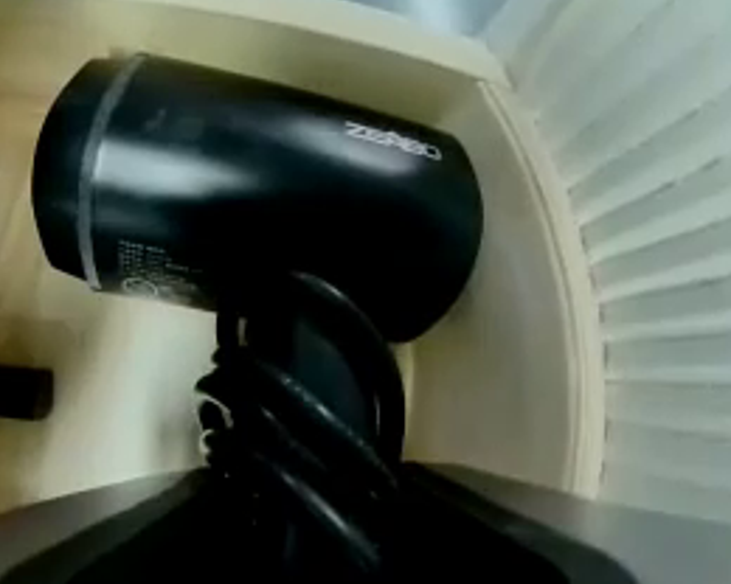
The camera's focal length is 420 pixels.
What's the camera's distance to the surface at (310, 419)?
98 millimeters
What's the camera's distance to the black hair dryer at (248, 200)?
103 millimeters
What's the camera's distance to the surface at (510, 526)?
78 millimeters
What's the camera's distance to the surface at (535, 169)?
122 millimeters
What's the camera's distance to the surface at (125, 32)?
101 millimeters
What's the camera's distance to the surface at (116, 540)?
64 millimeters
